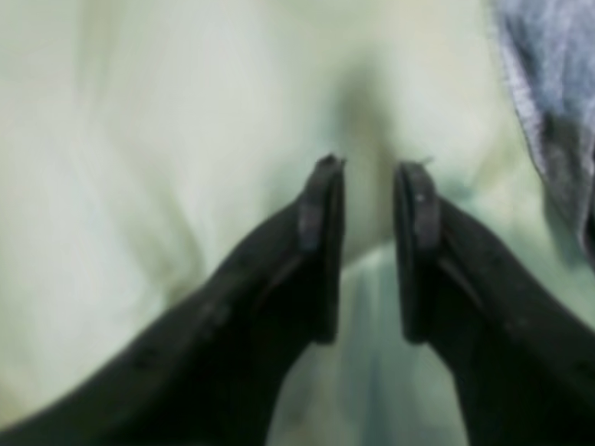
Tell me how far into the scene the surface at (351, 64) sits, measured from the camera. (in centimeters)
15.6 centimeters.
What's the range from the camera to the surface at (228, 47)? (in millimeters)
171 millimeters.
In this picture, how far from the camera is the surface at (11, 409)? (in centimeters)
23.7 centimeters.
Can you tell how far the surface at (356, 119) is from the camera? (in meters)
0.158 meters.
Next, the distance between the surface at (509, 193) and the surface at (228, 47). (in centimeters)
12.2 centimeters.
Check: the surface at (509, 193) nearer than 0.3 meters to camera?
Yes.
